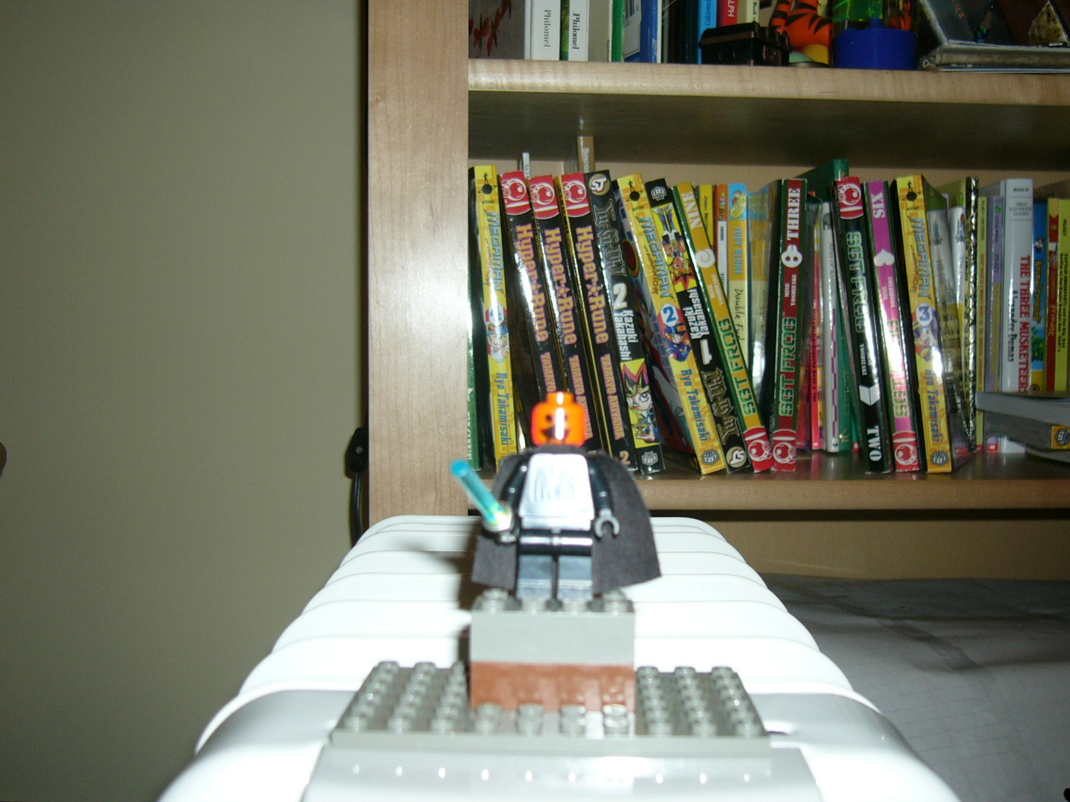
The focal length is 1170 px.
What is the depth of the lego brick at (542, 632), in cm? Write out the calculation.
Edge pixels: (470, 626), (634, 626)
Real size ≈ 3.3 cm
Size in the image = 634 − 470 = 164 px
Distance from the camera = focal length × real size ÷ size in the image = 1170 × 3.3 ÷ 164 = 23.5 cm
